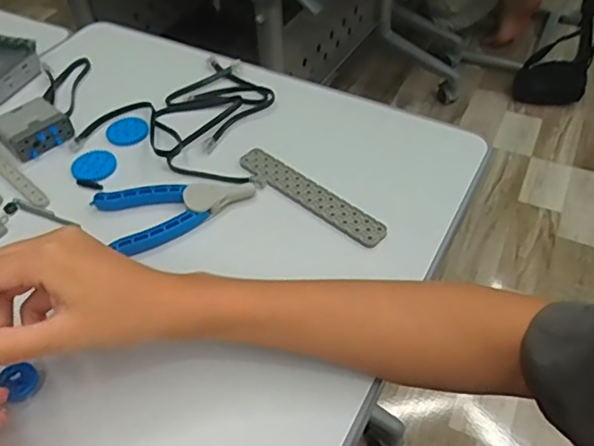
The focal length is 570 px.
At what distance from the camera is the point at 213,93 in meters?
0.58

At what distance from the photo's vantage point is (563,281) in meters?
1.17

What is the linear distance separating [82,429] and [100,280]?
0.11 metres

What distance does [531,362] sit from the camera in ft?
1.11

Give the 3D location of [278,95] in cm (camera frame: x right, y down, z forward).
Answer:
(-1.9, -12.9, 57.7)

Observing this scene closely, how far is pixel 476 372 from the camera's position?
344 mm

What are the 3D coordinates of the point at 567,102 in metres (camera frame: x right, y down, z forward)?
(0.719, -0.319, 1.513)

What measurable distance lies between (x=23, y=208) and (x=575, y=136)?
135.3 centimetres

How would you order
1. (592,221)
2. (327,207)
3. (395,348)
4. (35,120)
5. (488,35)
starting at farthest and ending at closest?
(488,35), (592,221), (35,120), (327,207), (395,348)

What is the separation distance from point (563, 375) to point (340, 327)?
127mm

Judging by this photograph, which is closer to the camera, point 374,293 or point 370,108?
point 374,293

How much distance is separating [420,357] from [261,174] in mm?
224

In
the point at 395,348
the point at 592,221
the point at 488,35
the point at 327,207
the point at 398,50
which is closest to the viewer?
the point at 395,348

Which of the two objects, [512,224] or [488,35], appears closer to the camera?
[512,224]

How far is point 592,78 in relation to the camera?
1543 millimetres

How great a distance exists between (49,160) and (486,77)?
136.5 centimetres

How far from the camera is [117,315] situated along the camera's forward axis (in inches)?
12.64

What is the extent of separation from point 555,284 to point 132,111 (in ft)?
3.15

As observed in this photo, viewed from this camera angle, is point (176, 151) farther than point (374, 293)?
Yes

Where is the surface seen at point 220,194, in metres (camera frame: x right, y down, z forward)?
(-0.063, -0.024, 0.474)

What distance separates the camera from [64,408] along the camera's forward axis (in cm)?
36.7

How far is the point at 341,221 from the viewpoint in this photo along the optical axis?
1.521ft

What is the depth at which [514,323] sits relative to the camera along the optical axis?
1.133 ft
